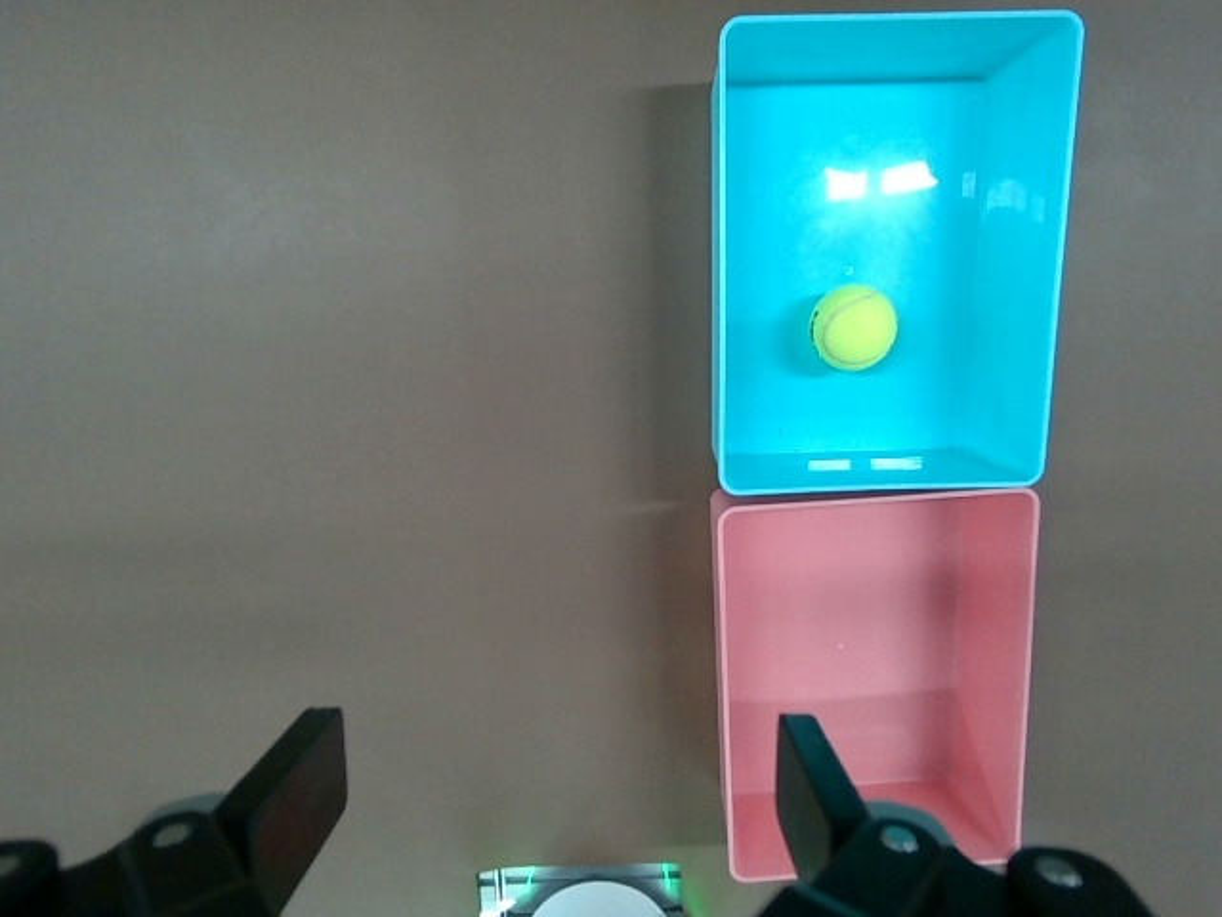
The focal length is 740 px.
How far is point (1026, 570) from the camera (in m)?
0.57
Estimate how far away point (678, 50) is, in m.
0.57
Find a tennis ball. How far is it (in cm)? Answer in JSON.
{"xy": [854, 323], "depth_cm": 56.0}
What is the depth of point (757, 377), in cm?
62.8
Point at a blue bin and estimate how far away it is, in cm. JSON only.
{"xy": [892, 148], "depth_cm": 59.4}
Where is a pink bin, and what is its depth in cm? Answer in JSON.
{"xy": [875, 616], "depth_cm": 66.6}
